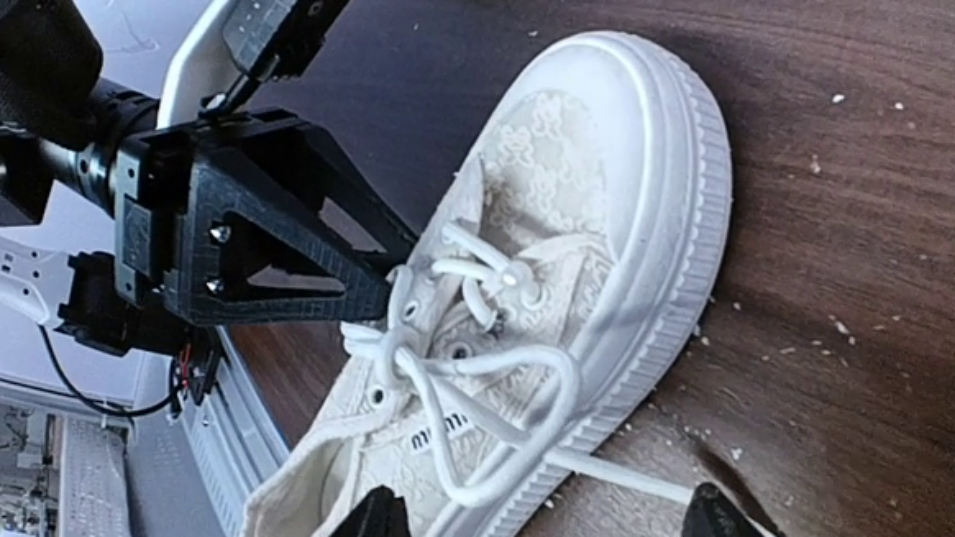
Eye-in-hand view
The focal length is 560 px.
Question: Poking the shoe near [552, 289] so it drifts toward the ribbed sole near [701, 252]: right or left side, as the camera sees it?
Answer: left

Question: To tow the ribbed sole near [701, 252] further from the centre of the photo, which side of it should the rope be tied to, left or right?
Answer: right

